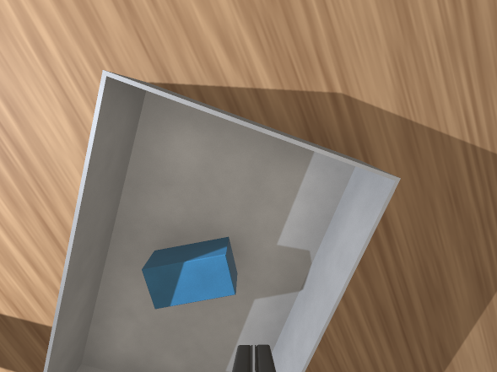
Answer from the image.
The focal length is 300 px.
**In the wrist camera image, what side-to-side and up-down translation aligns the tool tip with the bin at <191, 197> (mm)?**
left 55 mm, then up 40 mm

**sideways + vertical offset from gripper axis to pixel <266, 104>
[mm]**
right 12 mm, then up 121 mm

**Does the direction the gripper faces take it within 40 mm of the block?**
no

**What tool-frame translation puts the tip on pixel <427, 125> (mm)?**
right 153 mm, then up 104 mm, then forward 150 mm

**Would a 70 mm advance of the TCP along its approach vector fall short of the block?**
yes

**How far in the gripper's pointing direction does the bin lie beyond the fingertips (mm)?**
approx. 147 mm

